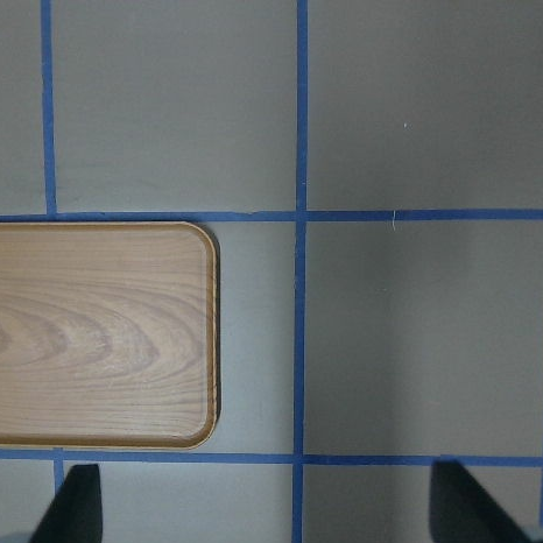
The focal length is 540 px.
How far should you strafe to line up with the tray at pixel <55, 335>, in centimeters?
About 17.6 cm left.
From where this photo was taken, how far away is the tray at pixel <55, 335>, in centimeters?
I'd estimate 53.5 cm.
